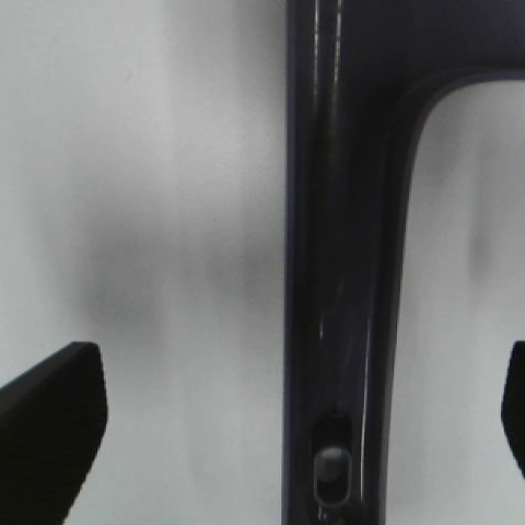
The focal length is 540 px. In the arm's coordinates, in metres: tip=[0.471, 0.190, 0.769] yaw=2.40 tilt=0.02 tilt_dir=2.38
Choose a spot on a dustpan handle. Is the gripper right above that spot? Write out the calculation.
Dustpan handle: pixel (335, 275)
Spot straight below the gripper: (301, 295)
Gap right in the image ≈ 0.010 m
Gap up in the image ≈ 0.007 m
Image right, in the arm's axes = (cos(yaw), sin(yaw)) = (cos(2.40), sin(2.40)) = (-0.737, 0.675)
Image up, in the arm's axes = (-sin(yaw), cos(yaw)) = (-0.675, -0.737)
Move = gap right · image right + gap up · image up = 0.010 · (-0.737, 0.675) + 0.007 · (-0.675, -0.737) = (-0.012, 0.002) m
New position = tip + move = (0.471, 0.190) + (-0.012, 0.002) = (0.459, 0.192) m
Distance to move = √((-0.012)² + 0.002²) = 0.012 m
Lined up (within 0.02 m)? 0.012 < 0.02, so yes
